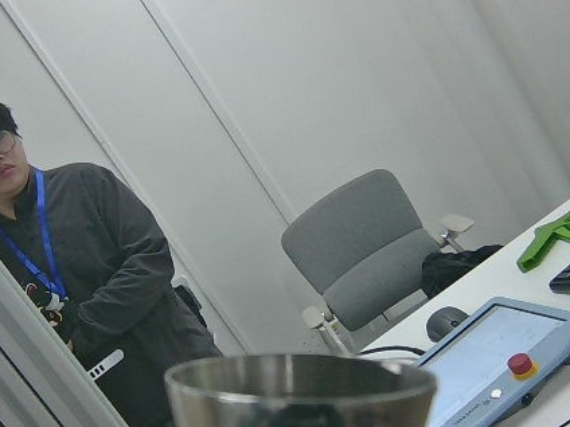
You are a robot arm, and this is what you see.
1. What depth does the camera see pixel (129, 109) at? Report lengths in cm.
approx. 230 cm
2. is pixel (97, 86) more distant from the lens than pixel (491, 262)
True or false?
true
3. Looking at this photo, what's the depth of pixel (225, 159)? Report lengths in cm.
approx. 239 cm
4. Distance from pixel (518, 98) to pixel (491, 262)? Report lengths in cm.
approx. 123 cm
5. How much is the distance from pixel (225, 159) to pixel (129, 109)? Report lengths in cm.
approx. 40 cm
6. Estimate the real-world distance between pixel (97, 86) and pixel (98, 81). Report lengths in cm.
approx. 2 cm
